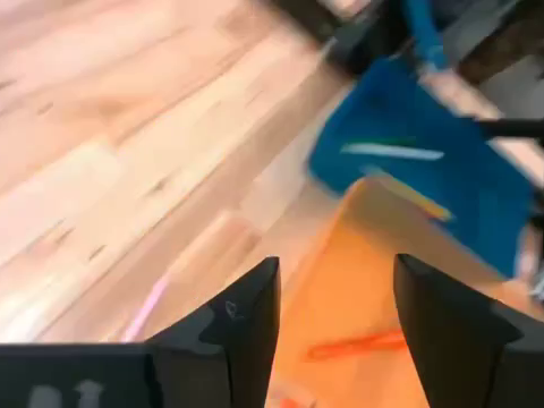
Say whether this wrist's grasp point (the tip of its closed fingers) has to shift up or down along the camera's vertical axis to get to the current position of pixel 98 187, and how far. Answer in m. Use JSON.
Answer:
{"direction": "up", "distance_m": 0.034}

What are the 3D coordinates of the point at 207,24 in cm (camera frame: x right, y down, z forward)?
(-7.8, -22.3, 46.2)

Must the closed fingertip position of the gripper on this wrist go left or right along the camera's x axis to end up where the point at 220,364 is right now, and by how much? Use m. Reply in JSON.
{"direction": "left", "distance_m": 0.027}

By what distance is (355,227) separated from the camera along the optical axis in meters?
0.395

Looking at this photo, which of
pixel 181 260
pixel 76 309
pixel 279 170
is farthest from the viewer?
pixel 279 170

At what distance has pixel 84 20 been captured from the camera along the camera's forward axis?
0.398 meters

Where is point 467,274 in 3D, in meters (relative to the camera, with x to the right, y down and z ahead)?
(0.216, 0.078, 0.387)

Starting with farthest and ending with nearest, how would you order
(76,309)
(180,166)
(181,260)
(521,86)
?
(521,86)
(180,166)
(181,260)
(76,309)

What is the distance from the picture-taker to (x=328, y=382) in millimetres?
313

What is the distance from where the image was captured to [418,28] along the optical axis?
433 mm

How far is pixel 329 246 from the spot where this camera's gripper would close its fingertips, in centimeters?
27.2

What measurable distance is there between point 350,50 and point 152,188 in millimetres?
324

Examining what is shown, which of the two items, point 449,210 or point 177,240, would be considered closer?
point 177,240

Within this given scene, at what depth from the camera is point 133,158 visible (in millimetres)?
347

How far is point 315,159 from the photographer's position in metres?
0.387

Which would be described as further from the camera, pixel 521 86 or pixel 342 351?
pixel 521 86

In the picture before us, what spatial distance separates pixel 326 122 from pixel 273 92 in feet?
0.352

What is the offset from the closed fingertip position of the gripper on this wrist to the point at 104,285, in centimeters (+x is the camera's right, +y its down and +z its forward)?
(-14.7, 4.2, 18.3)

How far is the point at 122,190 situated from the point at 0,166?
9.0cm

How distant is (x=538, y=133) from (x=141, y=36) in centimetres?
48.2

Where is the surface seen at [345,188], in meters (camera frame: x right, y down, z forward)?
(0.080, -0.017, 0.394)

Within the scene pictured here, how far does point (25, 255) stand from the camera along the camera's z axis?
28.2cm

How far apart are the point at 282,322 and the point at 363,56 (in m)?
0.372

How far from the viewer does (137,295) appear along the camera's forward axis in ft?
0.967

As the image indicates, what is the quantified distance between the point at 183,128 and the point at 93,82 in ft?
0.306

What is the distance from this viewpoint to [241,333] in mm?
64

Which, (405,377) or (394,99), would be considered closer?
(405,377)
